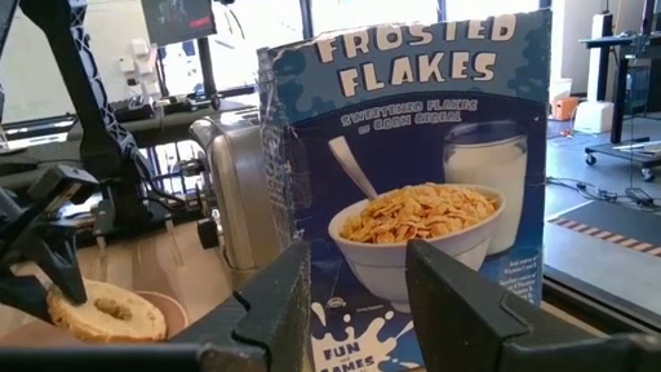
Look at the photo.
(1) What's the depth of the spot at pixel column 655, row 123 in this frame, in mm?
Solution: 3622 mm from the camera.
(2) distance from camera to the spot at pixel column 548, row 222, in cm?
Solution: I'd estimate 263.8 cm.
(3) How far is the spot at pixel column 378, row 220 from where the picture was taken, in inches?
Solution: Roughly 11.6 in.
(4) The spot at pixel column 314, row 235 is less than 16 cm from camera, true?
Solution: Nope.
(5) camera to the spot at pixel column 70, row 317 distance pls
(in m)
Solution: Looks like 0.348 m.
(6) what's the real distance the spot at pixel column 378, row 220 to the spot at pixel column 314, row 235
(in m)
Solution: approx 0.046 m
